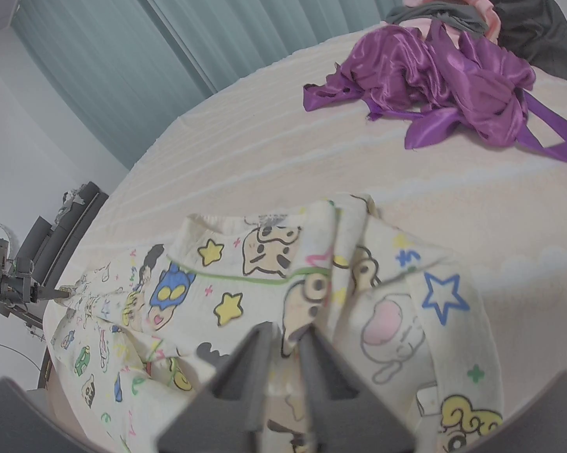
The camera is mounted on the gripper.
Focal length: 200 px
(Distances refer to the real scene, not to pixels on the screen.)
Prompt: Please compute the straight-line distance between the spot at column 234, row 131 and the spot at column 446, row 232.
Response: about 0.409 m

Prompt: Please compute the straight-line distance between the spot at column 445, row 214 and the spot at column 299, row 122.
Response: about 0.237 m

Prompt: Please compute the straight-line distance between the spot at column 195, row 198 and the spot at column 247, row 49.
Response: about 1.361 m

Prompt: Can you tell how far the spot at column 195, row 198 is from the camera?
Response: about 0.283 m

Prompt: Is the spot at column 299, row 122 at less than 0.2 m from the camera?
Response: no

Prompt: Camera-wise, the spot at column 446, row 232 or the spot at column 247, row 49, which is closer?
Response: the spot at column 446, row 232

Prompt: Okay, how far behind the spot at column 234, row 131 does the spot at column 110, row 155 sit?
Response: about 1.447 m

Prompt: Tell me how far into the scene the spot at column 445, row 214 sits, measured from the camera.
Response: about 0.113 m

